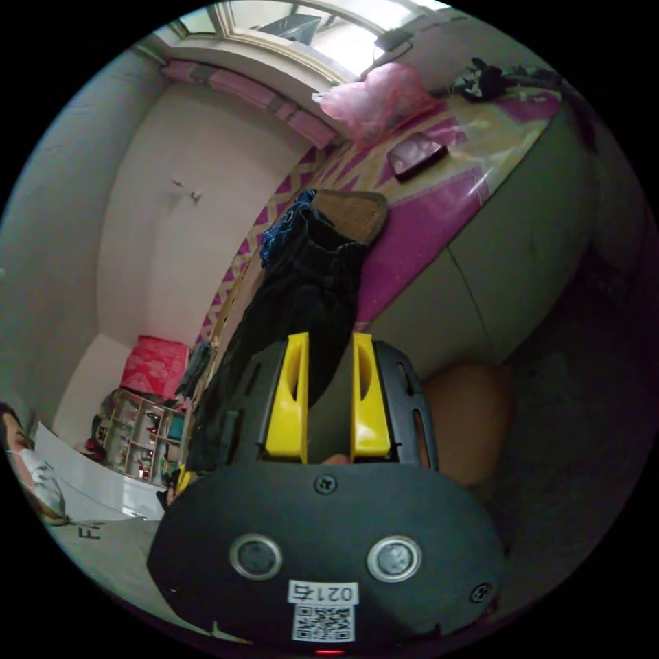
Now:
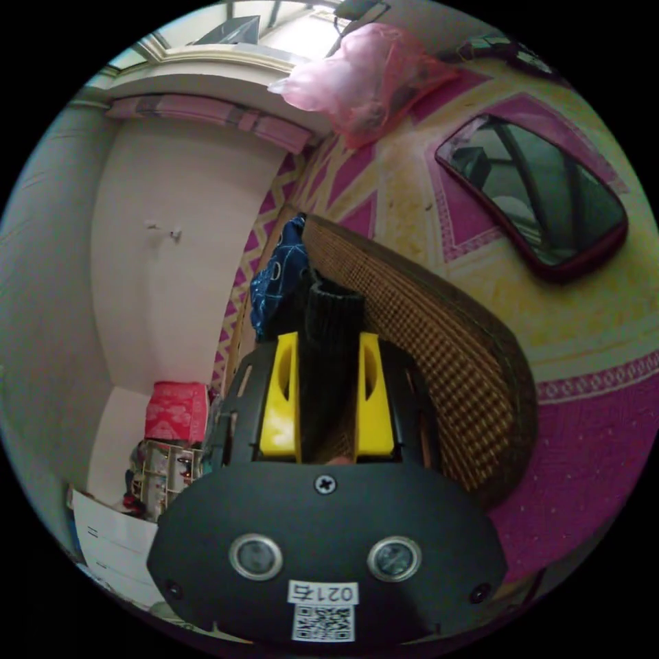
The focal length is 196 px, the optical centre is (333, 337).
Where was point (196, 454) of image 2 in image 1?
[166, 413]
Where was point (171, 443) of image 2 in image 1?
[144, 396]
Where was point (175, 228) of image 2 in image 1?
[197, 190]
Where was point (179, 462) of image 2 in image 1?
[148, 417]
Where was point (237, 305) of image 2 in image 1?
[236, 273]
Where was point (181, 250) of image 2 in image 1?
[197, 211]
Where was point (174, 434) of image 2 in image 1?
[149, 387]
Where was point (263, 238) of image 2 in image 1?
[274, 216]
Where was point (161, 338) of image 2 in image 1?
[157, 291]
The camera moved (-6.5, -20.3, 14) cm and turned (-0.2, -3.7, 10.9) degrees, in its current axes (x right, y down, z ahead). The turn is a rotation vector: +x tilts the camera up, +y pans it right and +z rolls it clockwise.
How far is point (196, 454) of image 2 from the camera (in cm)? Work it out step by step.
Match in image 1: (166, 413)
Lens distortion: too large to triangulate
Depth by eye ≈ 242.6 cm
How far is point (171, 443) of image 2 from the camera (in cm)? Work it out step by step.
Match in image 1: (144, 396)
Lens distortion: too large to triangulate
Depth by eye ≈ 224.9 cm
